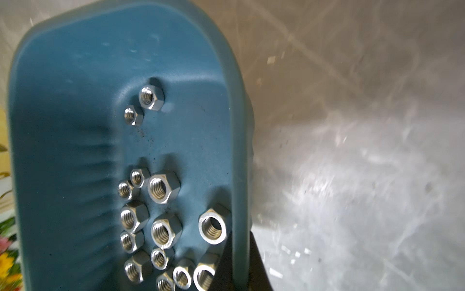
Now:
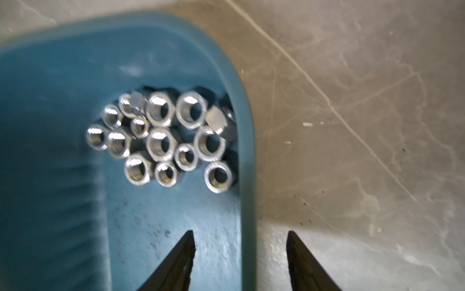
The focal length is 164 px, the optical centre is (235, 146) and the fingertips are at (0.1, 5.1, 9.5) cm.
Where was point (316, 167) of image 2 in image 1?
[285, 97]
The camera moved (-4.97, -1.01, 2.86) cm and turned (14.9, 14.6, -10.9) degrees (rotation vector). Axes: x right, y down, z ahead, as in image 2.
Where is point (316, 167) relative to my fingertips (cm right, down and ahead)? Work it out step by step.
Same point in image 1: (285, 97)
Lens distortion: small
With the camera's turn undone = (285, 97) rotated by (-14.9, -14.6, 10.9) degrees = (245, 148)
Parallax in x = 245 − 316 = -71 px
Pixels from centre = 245 − 235 = 10 px
Depth = (focal length × move right − pixels from centre × move ahead) / parallax = (164 × (-4.97) − 10 × 2.86) / (-71) = (-815.08 − 28.6) / (-71) = -843.68 / (-71) = 11.9 cm
Right of the camera = (x − centre x) × depth / focal length = (316 − 235) × 11.9 / 164 = 5.9 cm
Down from the camera = (y − centre y) × depth / focal length = (167 − 146) × 11.9 / 164 = 1.5 cm
From the fingertips = (right, down, depth) − fingertips = (5.9, 1.5, 11.9) − (0.1, 5.1, 9.5) = (5.8, -3.6, 2.4) cm
Would the fingertips close on that exact spot? no
